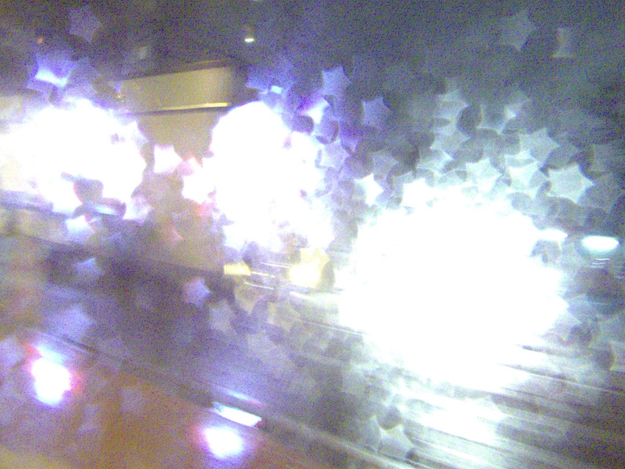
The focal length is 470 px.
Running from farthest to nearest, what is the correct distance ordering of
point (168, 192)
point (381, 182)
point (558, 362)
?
point (381, 182) > point (168, 192) > point (558, 362)

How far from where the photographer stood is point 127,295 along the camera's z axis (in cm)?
743

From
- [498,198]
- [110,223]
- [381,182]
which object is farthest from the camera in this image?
[498,198]

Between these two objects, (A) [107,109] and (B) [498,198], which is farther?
(B) [498,198]

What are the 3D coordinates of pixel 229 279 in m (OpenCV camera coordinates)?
(-1.76, 0.90, 9.90)

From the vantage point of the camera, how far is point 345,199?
14742mm

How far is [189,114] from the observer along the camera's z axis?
9896 mm

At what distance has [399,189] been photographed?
18.5 meters

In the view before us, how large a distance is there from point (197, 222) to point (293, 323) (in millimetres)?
3499

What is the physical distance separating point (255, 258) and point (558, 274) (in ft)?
101

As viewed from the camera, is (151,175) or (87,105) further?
(87,105)

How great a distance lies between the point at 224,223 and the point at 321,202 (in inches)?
162

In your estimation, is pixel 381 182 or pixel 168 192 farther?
pixel 381 182

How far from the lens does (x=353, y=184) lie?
49.5 feet

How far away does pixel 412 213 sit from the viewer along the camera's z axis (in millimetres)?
20053

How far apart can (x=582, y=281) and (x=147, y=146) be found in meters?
32.3

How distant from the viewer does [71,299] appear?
22.0ft

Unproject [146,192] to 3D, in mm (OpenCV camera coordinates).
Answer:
(-3813, -916, 10494)

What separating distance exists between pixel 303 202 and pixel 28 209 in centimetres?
682

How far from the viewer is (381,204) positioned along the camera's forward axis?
17203mm

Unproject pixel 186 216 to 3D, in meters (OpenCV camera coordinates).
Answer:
(-2.68, -0.36, 9.81)

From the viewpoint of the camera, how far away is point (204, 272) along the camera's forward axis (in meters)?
9.55

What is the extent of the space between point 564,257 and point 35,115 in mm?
41159
